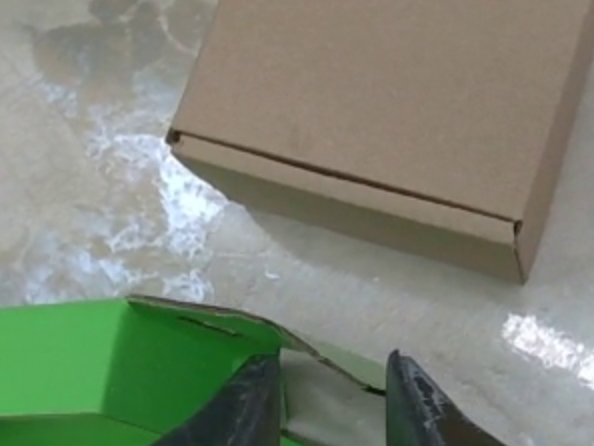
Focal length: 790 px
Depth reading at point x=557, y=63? 0.177 m or so.
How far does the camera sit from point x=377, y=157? Estimated at 0.184 m.
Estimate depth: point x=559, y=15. About 0.179 m.
